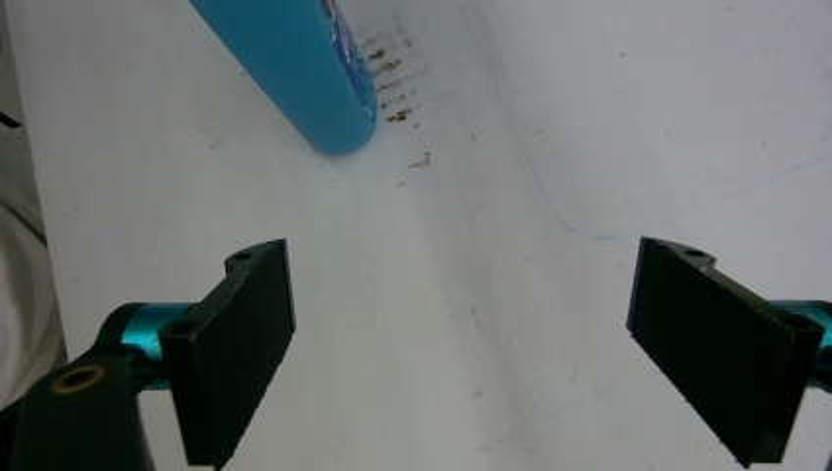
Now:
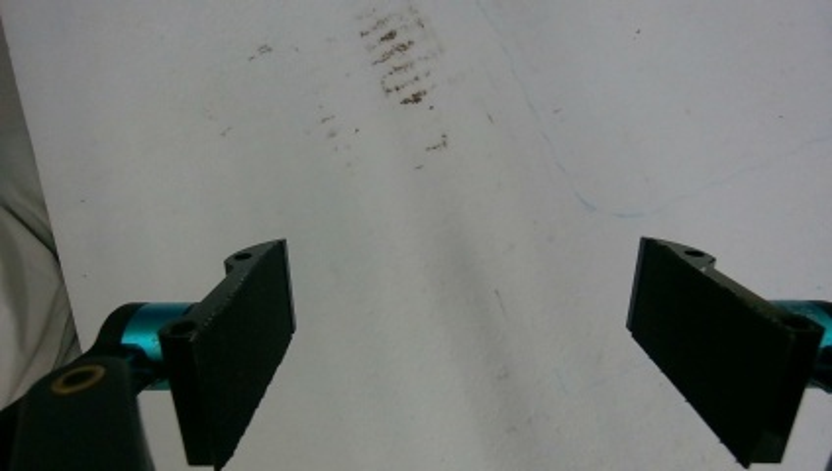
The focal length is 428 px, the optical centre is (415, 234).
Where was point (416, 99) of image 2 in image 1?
[401, 117]
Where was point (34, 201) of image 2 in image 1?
[37, 204]
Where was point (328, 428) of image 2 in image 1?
[302, 440]
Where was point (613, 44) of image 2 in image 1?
[597, 67]
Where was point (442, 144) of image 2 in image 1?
[425, 161]
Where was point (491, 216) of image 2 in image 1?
[470, 235]
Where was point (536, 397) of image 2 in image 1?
[509, 416]
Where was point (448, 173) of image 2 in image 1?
[429, 191]
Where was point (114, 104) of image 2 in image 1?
[111, 116]
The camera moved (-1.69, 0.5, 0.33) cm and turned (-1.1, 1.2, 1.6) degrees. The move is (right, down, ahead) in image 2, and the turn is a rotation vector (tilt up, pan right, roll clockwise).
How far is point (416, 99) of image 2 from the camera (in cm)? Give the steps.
In image 1: (401, 117)
Lens distortion: small
Without the rotation = (401, 117) rotated by (1.1, -1.2, -1.6) degrees = (389, 109)
Disparity in x = 389 - 416 = -27 px
Pixels from centre = 389 - 415 = -26 px
Depth = (focal length * move right - pixels from centre * move ahead) / disparity = (428 * (-1.69) - (-26) * 0.33) / (-27) = (-723.32 - (-8.58)) / (-27) = -714.74 / (-27) = 26.5 cm
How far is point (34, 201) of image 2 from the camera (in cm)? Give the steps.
In image 1: (37, 204)
Lens distortion: small
Without the rotation = (37, 204) rotated by (1.1, -1.2, -1.6) degrees = (19, 206)
Disparity in x = 19 - 34 = -15 px
Pixels from centre = 19 - 415 = -396 px
Depth = (focal length * move right - pixels from centre * move ahead) / disparity = (428 * (-1.69) - (-396) * 0.33) / (-15) = (-723.32 - (-130.68)) / (-15) = -592.64 / (-15) = 39.5 cm
